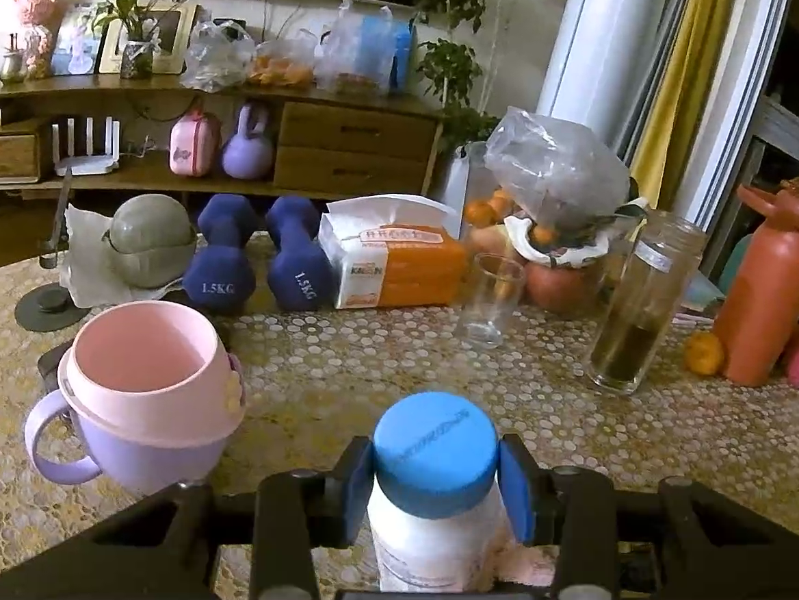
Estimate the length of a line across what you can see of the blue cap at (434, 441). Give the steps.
Real size ~ 3.6 cm
Edges: (430, 392), (442, 518)
Size in pixels = sqrt((442 - 430)**2 + (518 - 392)**2) = 127 px
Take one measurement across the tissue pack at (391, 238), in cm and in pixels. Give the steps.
Real size ~ 11.0 cm
Edges: (390, 195), (394, 306)
Size in pixels = sqrt((394 - 390)**2 + (306 - 195)**2) = 111 px
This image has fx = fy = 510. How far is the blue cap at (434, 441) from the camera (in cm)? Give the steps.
Distance from the camera = focal length * real size / size in pixels = 510 * 3.6 / 127 = 14.5 cm
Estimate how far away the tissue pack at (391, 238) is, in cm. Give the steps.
Distance from the camera = focal length * real size / size in pixels = 510 * 11.0 / 111 = 50.5 cm
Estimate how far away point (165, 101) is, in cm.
149.8
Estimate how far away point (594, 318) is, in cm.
60.9
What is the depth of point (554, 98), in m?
1.71
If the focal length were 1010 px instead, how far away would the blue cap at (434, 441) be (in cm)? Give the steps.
Distance from the camera = focal length * real size / size in pixels = 1010 * 3.6 / 127 = 28.6 cm
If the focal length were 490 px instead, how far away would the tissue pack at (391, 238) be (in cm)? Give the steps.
Distance from the camera = focal length * real size / size in pixels = 490 * 11.0 / 111 = 48.6 cm
